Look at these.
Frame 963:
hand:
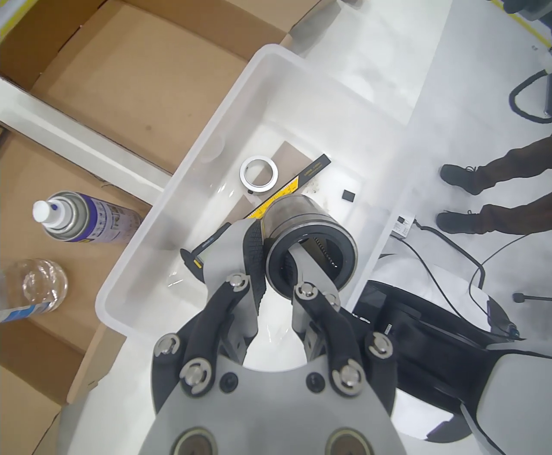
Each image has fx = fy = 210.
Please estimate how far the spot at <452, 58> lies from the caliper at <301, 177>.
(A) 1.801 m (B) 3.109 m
A
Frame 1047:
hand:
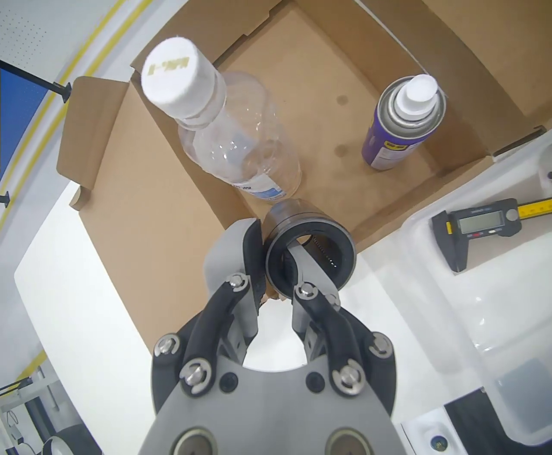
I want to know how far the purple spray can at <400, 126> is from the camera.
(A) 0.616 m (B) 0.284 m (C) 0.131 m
C
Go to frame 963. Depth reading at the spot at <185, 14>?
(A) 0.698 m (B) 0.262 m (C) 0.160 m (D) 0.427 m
B
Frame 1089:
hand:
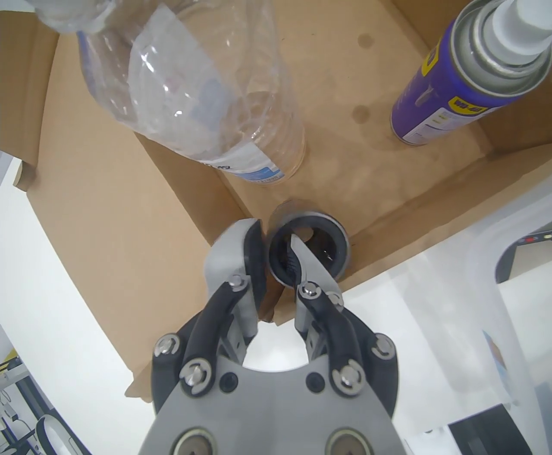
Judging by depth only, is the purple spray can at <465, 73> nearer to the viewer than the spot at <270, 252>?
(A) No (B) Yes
B
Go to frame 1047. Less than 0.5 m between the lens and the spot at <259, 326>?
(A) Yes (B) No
A
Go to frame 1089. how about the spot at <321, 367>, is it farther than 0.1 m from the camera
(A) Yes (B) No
B
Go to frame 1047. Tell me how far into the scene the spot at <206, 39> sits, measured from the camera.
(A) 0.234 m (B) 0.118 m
A
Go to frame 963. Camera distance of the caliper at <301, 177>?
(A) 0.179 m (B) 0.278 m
B
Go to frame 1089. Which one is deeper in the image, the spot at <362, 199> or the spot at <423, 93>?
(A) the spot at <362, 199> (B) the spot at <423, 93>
A
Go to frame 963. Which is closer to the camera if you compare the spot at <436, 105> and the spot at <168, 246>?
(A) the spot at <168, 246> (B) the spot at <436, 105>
A
